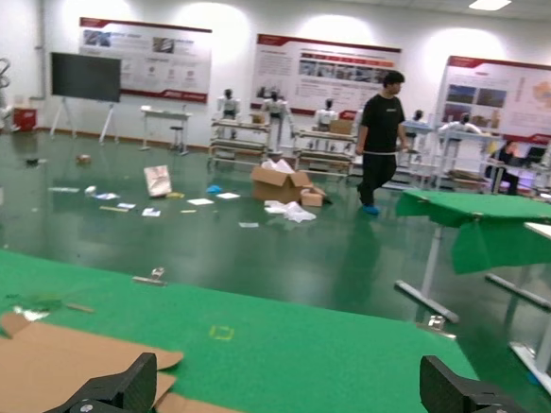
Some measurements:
Input: closer one? the spot at pixel (x=402, y=410) / the spot at pixel (x=242, y=258)
Output: spot at pixel (x=402, y=410)
Input: Quick sanity check: the spot at pixel (x=151, y=46) more than 3 m out from the camera? (yes/no)
Output: Yes.
Input: Is the spot at pixel (x=263, y=170) at a shallower depth than the spot at pixel (x=298, y=301)? (yes/no)
Output: No.
Input: Give me the direct distance from the spot at pixel (x=151, y=46) to the spot at pixel (x=298, y=301). [meters] Number only.
Output: 6.14
